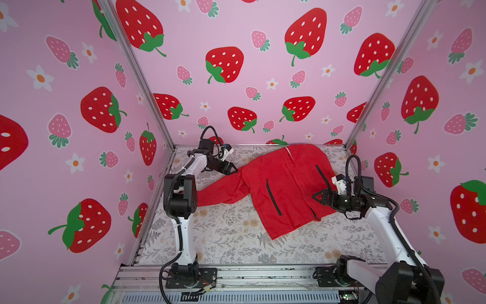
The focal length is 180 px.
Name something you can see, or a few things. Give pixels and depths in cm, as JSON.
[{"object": "red zip-up jacket", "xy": [281, 184], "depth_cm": 96.4}, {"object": "aluminium front rail frame", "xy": [144, 284], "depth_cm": 73.5}]
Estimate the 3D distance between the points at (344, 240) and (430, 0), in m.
1.00
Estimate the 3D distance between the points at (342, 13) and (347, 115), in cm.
53.1
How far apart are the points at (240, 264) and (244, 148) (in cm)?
68.9
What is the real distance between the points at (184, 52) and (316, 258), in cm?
108.4
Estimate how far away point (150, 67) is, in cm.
87.3
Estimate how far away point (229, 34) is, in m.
0.79
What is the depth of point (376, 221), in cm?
52.7
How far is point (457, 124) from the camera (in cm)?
59.9
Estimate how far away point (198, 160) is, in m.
0.70
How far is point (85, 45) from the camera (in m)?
0.62
